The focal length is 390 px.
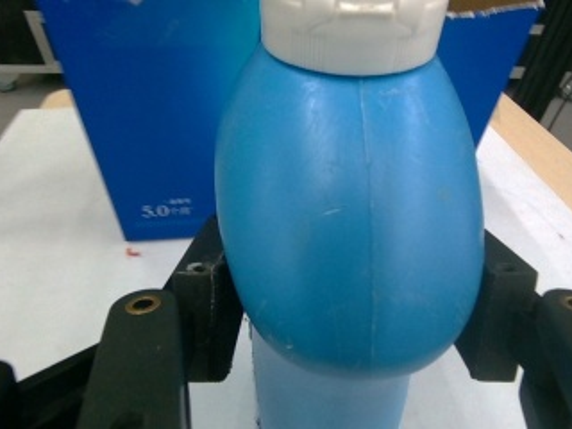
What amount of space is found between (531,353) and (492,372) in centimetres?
1.1

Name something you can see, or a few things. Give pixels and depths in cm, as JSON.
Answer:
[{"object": "bottle", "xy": [349, 222], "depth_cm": 5.6}, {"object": "ribbed white cap", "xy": [351, 31], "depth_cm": 4.8}]

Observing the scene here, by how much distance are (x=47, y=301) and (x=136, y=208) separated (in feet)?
0.26

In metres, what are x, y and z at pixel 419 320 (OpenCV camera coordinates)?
(0.022, 0.017, 0.063)

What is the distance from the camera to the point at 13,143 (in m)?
0.37

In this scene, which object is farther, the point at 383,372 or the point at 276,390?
the point at 276,390

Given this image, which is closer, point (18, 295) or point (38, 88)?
point (18, 295)

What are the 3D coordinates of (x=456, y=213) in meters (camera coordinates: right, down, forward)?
(0.027, 0.000, 0.060)

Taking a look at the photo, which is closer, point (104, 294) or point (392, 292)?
point (392, 292)

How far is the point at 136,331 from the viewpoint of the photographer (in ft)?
0.20

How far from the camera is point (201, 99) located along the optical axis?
0.21 m

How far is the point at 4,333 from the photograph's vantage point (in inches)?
9.10

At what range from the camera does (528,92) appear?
1.17 m

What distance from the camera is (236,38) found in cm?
19.1

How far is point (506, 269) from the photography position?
73mm

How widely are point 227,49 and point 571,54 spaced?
129.9cm

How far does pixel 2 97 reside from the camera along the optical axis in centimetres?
169.0

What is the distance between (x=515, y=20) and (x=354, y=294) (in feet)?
0.69
